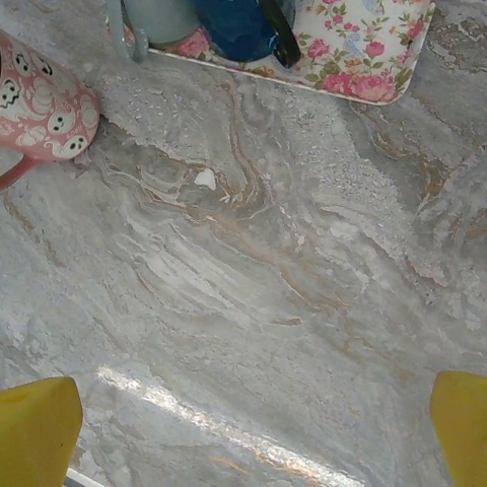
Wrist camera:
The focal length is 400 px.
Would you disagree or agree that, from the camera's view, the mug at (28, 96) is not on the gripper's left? disagree
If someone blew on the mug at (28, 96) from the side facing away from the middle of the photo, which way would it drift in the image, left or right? right
